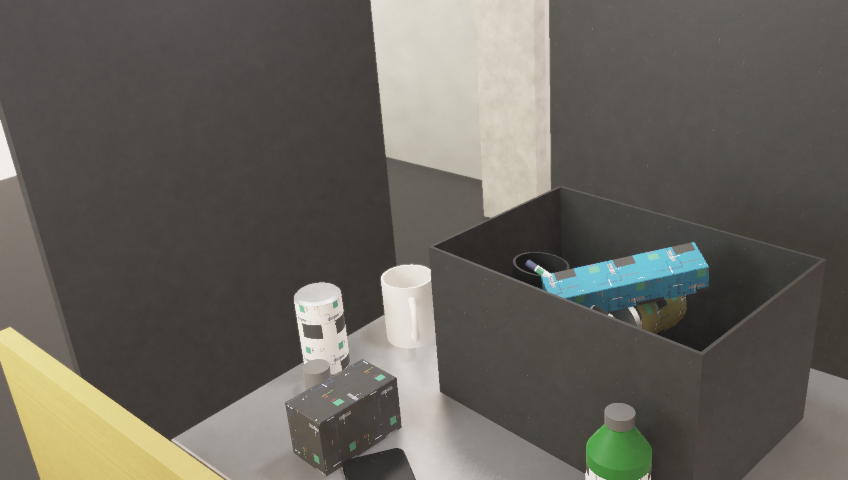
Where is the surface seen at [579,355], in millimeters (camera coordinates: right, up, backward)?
(170, -126, -908)

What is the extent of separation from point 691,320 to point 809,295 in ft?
0.627

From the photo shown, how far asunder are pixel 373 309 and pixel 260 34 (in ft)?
1.965

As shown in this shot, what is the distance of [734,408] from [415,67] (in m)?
3.712

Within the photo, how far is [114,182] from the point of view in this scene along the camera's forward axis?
118.1 cm

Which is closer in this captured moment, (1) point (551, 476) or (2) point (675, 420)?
(2) point (675, 420)

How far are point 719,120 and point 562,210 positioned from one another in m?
0.350

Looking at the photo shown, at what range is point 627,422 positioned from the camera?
0.814 metres

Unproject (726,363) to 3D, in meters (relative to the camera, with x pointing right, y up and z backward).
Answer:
(0.300, -0.123, -0.826)

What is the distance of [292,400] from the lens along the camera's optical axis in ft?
3.313

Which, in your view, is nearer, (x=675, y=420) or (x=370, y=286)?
(x=675, y=420)

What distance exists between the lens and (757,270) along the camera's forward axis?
3.290ft

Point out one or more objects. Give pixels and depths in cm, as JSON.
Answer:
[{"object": "can", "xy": [322, 325], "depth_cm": 115.1}, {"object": "mug", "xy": [408, 306], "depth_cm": 121.3}]

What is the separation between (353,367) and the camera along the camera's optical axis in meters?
1.066

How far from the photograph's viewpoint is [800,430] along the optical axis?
39.76 inches

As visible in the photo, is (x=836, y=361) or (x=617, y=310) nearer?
(x=617, y=310)

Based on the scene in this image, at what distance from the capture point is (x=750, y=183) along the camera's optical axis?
135.6 cm

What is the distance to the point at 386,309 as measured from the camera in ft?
4.061
